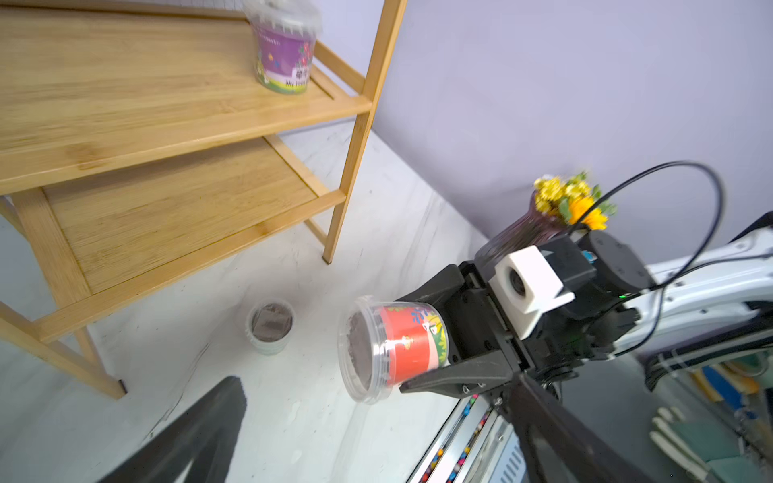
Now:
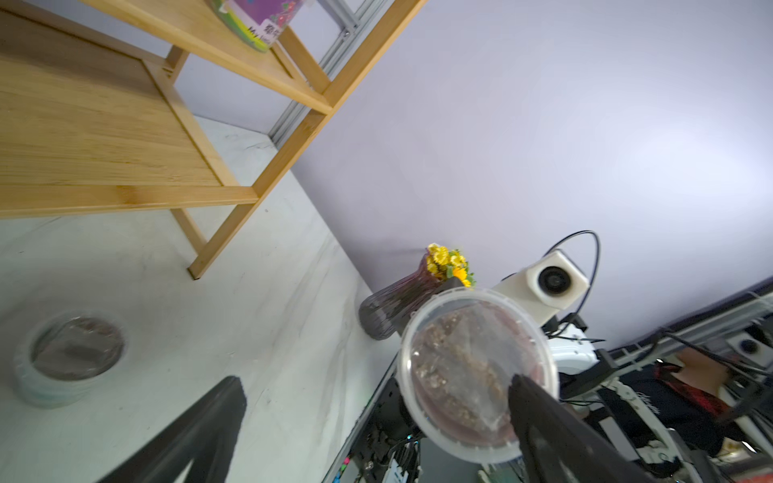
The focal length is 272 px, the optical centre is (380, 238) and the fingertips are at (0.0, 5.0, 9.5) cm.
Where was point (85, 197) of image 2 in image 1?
[243, 238]
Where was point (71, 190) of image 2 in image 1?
[236, 237]
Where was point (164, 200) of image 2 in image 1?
[283, 224]
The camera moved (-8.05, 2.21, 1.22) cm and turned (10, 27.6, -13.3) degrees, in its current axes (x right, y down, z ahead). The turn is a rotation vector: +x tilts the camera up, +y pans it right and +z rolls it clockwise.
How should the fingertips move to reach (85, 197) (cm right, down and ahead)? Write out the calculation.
Match in image 1: (243, 238)
Lens distortion: small
With the camera's turn undone = (243, 238) rotated by (-10, -27.6, 13.3) degrees = (0, 229)
Disparity in x = 0 - 85 = -85 px
Pixels from centre = 0 - 380 = -380 px
Depth = (focal length × move right - pixels from centre × move ahead) / disparity = (272 × (-8.05) - (-380) × 1.22) / (-85) = (-2189.6 - (-463.6)) / (-85) = -1726 / (-85) = 20.3 cm
Right of the camera ≈ -22.1 cm
Down from the camera ≈ -2.9 cm
Offset = (right, down, depth) - fingertips = (-22.1, -2.9, 20.3) - (0.0, 5.0, 9.5) = (-22.1, -7.9, 10.8) cm
Between the fingers? no
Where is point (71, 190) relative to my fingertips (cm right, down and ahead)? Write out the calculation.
Match in image 1: (236, 237)
Lens distortion: small
With the camera's turn undone = (236, 237) rotated by (-10, -27.6, 13.3) degrees = (-15, 225)
Disparity in x = -15 - 71 = -86 px
Pixels from centre = -15 - 380 = -395 px
Depth = (focal length × move right - pixels from centre × move ahead) / disparity = (272 × (-8.05) - (-395) × 1.22) / (-86) = (-2189.6 - (-481.9)) / (-86) = -1707.7 / (-86) = 19.9 cm
Right of the camera ≈ -22.7 cm
Down from the camera ≈ -3.3 cm
Offset = (right, down, depth) - fingertips = (-22.7, -3.3, 19.9) - (0.0, 5.0, 9.5) = (-22.7, -8.3, 10.4) cm
Between the fingers? no
